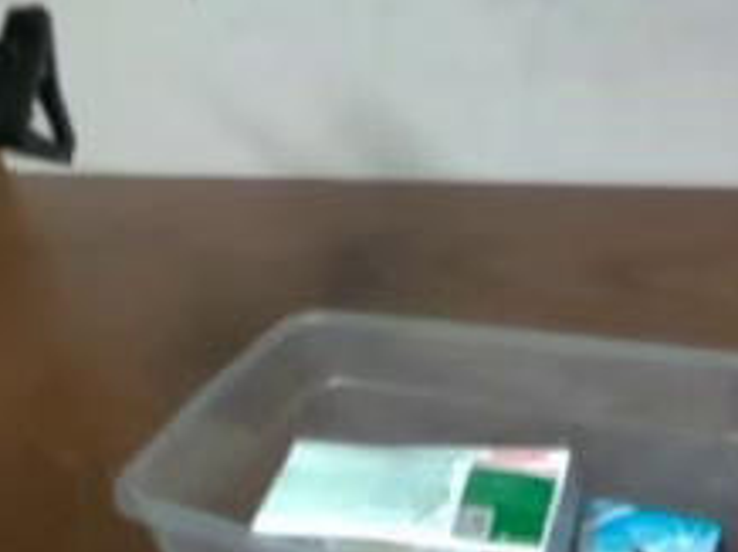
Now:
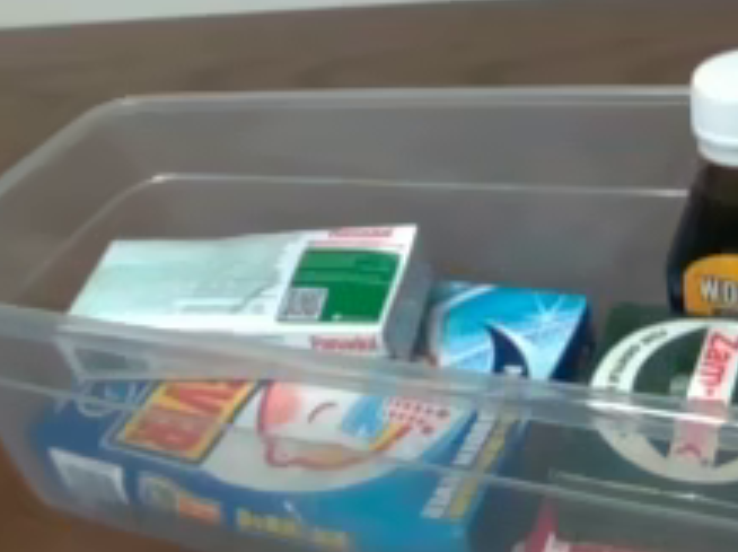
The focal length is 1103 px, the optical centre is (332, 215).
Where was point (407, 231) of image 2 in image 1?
[562, 456]
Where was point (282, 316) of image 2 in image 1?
[455, 533]
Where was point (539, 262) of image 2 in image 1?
[676, 479]
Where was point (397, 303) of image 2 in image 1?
[554, 525]
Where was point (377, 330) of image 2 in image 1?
out of view
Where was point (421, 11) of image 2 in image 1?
[549, 192]
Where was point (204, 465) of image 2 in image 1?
out of view
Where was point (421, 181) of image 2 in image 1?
[574, 409]
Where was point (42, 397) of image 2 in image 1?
out of view
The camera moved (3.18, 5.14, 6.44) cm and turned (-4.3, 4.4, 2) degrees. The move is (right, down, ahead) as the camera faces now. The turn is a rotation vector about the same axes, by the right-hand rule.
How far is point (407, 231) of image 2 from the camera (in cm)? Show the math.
Match in image 1: (562, 456)
Lens distortion: small
Corrected for the turn = (562, 456) rotated by (4.3, -4.4, -2) degrees = (479, 361)
Parallax in y = 361 - 231 = 130 px
Pixels from centre = 361 - 215 = 146 px
Depth = (focal length * move down - pixels from centre * move ahead) / parallax = (1103 * 5.14 - 146 * 6.44) / 130 = (5669.42 - 940.24) / 130 = 4729.18 / 130 = 36.4 cm
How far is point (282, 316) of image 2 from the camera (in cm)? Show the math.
Match in image 1: (455, 533)
Lens distortion: small
Corrected for the turn = (455, 533) rotated by (4.3, -4.4, -2) degrees = (378, 441)
Parallax in y = 441 - 316 = 125 px
Pixels from centre = 441 - 215 = 226 px
Depth = (focal length * move down - pixels from centre * move ahead) / parallax = (1103 * 5.14 - 226 * 6.44) / 125 = (5669.42 - 1455.44) / 125 = 4213.98 / 125 = 33.7 cm
